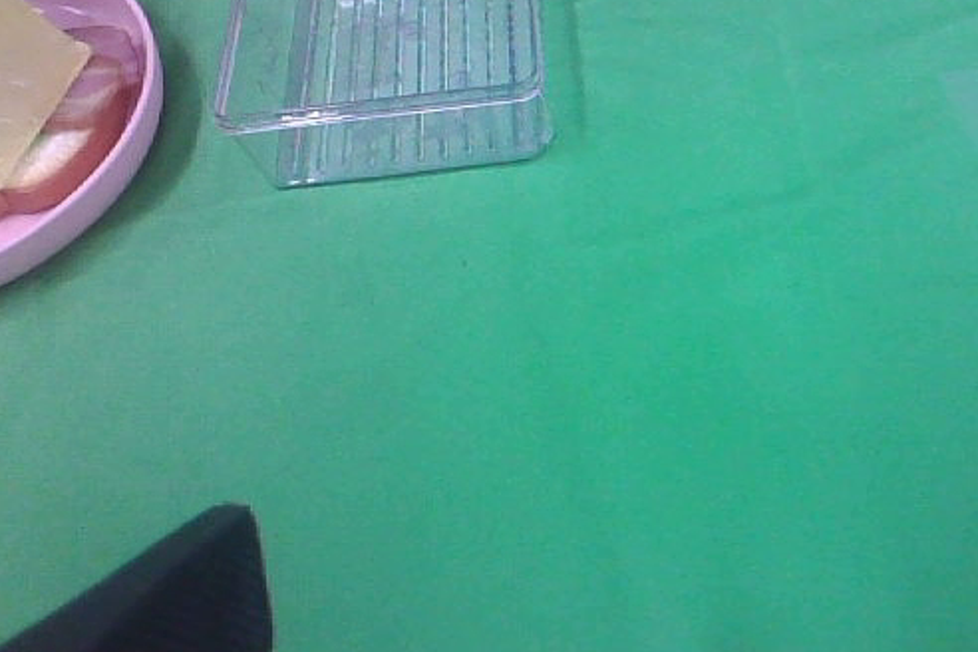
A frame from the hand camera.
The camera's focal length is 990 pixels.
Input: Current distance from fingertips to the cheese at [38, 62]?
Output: 16.6 in.
